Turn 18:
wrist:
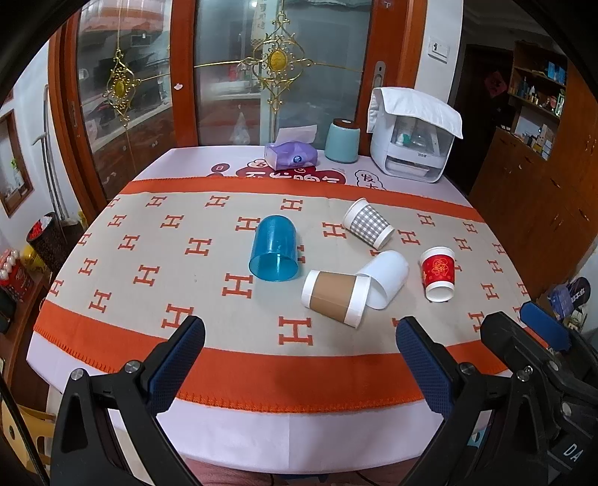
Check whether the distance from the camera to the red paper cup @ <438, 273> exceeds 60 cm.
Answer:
Nope.
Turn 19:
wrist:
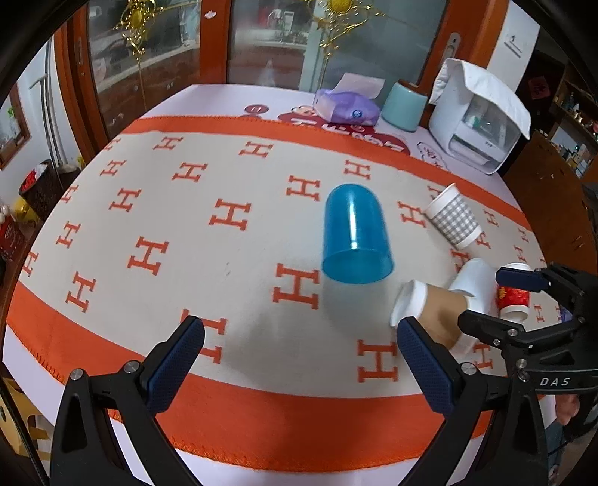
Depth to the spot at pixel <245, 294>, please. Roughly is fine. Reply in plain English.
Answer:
22 cm, roughly.
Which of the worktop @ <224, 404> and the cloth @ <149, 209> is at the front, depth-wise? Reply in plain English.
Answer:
That would be the worktop.
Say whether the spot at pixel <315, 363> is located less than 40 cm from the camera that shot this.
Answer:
Yep.
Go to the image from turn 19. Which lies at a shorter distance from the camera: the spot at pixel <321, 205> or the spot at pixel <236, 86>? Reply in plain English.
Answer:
The nearer one is the spot at pixel <321, 205>.
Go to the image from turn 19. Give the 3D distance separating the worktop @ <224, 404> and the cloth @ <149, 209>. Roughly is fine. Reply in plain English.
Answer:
My estimate is 25 cm.
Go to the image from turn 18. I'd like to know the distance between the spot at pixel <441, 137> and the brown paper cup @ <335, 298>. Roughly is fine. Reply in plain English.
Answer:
Around 67 cm, point to point.
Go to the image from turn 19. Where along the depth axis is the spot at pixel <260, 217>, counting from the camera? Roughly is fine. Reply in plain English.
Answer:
28 cm, roughly.
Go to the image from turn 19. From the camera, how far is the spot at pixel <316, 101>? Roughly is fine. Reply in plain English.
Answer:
The camera is 47 cm from the spot at pixel <316, 101>.
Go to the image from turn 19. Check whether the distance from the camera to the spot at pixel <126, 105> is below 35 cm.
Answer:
Nope.
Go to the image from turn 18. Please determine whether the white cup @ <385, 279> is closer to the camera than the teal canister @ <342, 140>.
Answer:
Yep.
